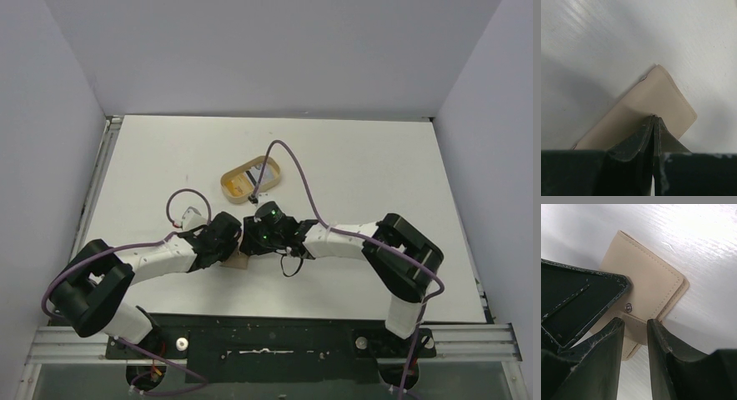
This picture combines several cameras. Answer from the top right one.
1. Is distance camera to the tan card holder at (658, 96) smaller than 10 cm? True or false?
false
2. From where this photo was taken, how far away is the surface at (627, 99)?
about 14.1 cm
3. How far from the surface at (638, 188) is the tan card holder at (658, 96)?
about 9.6 cm
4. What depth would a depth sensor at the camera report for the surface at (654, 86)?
about 14.7 cm
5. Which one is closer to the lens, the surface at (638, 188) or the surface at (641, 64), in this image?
the surface at (638, 188)
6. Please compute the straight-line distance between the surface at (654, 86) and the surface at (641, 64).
about 2.2 cm
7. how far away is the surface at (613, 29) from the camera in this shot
about 11.9 cm
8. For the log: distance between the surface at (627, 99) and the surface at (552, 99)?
about 5.1 cm
